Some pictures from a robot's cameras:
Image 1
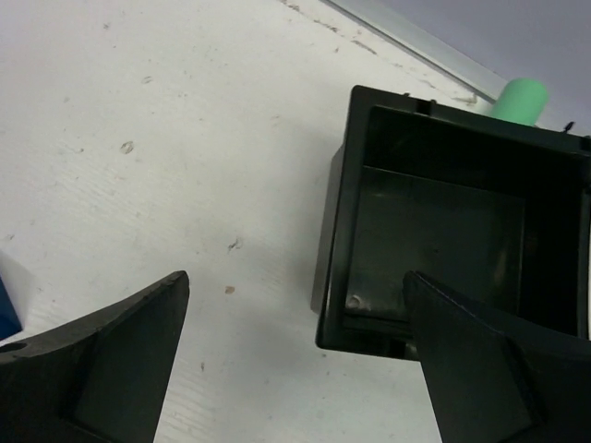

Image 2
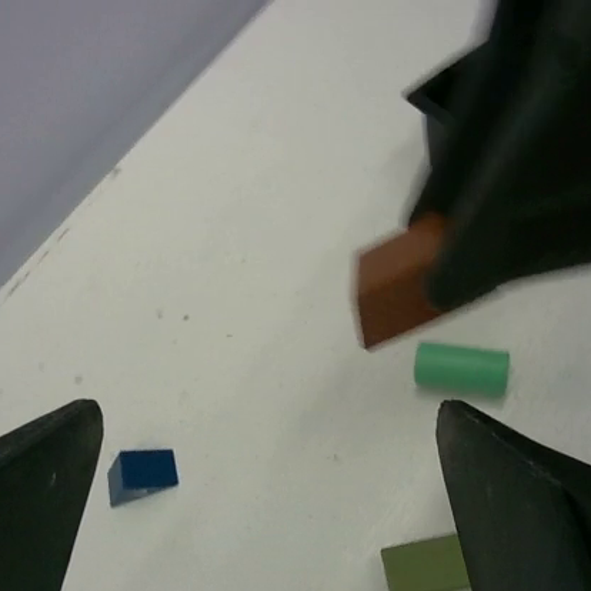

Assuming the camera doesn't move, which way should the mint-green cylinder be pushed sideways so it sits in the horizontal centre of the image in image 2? left
